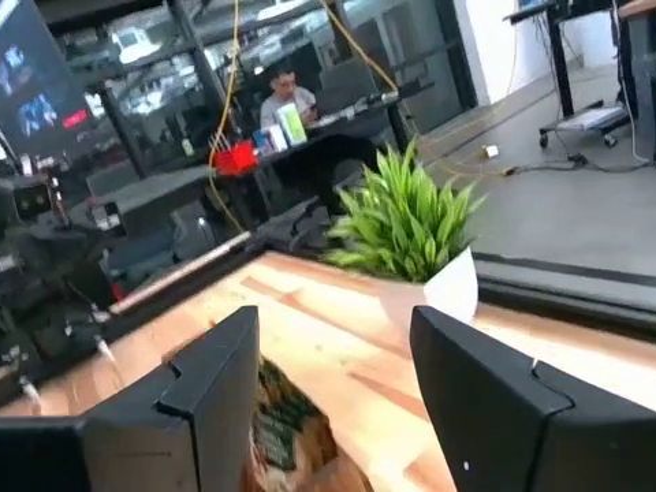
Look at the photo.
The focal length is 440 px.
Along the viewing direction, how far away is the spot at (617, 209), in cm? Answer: Close to 225.7 cm.
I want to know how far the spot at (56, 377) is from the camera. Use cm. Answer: Estimated at 60.8 cm.
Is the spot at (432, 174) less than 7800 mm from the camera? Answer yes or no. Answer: Yes.
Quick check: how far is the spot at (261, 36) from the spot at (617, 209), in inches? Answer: Close to 124.0 in.
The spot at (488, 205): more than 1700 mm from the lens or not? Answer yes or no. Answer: Yes.
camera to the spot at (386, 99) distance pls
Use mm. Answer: Around 2919 mm.
